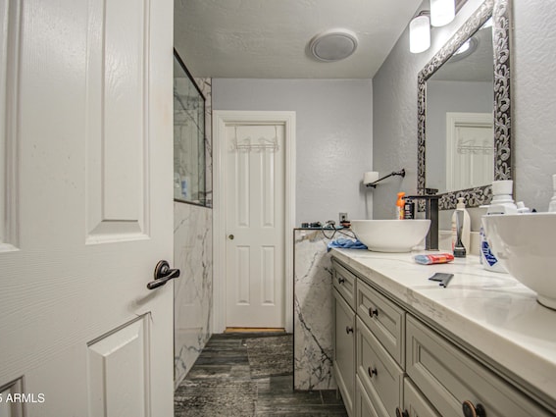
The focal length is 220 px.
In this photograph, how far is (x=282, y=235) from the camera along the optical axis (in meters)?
2.17

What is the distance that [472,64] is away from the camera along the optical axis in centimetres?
95

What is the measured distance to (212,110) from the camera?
2140 millimetres

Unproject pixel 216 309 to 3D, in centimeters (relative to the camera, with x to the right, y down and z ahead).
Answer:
(-56, 93, 211)

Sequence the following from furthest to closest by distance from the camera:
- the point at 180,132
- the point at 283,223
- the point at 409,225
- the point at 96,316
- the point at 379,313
the point at 283,223, the point at 180,132, the point at 409,225, the point at 379,313, the point at 96,316

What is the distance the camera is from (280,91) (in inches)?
83.0

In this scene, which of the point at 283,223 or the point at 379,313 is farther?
the point at 283,223

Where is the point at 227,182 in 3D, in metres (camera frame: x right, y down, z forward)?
(-0.47, -0.26, 2.21)

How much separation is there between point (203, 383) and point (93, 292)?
1.38 m

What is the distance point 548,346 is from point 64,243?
700 mm

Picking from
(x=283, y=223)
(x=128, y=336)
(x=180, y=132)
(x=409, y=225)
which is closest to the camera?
(x=128, y=336)

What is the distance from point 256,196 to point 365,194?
3.41ft

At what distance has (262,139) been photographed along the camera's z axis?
7.22 feet

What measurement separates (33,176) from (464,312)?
0.71m

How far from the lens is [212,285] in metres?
2.11

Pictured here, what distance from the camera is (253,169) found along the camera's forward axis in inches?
87.1

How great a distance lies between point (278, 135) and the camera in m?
2.18

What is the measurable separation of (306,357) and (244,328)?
3.17 feet

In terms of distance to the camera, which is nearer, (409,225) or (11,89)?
(11,89)

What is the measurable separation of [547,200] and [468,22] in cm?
86

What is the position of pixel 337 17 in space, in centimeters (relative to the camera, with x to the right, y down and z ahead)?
(39, -123, 143)

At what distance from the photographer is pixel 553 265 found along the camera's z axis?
0.28 metres

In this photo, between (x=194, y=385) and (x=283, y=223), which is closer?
(x=194, y=385)
